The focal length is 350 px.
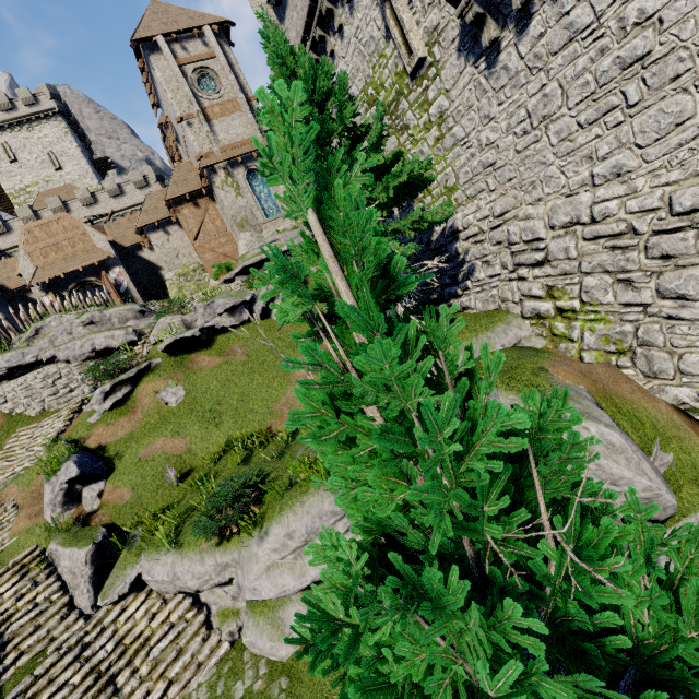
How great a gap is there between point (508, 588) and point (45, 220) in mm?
36921

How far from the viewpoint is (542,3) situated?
6613 millimetres

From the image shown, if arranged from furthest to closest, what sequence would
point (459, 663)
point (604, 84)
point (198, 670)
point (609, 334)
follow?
1. point (198, 670)
2. point (609, 334)
3. point (604, 84)
4. point (459, 663)

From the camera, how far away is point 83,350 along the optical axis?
66.9 feet

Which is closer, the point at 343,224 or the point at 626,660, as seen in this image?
the point at 343,224

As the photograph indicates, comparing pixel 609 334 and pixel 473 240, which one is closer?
pixel 609 334

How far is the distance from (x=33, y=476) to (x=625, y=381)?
1976 cm

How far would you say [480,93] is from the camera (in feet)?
27.9

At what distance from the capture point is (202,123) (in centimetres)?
2484

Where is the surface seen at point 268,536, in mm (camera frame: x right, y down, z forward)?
(-1765, 4063, 7582)

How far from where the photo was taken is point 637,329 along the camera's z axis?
7191mm

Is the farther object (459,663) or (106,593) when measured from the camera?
(106,593)

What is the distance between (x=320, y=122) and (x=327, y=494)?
8.36 m

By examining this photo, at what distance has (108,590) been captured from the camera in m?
9.90

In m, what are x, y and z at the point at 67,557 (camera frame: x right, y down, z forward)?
(-8.43, 6.21, 10.43)

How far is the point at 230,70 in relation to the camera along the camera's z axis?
83.4ft

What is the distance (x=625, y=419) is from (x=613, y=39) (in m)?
6.60

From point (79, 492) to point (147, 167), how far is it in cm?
4247

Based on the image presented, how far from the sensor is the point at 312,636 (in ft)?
4.38

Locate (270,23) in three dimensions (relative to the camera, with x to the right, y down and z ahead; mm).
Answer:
(-2092, -8614, 9234)

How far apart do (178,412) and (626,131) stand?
16511mm

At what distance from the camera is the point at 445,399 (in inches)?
42.4

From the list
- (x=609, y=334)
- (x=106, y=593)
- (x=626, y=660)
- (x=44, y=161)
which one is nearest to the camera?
(x=626, y=660)
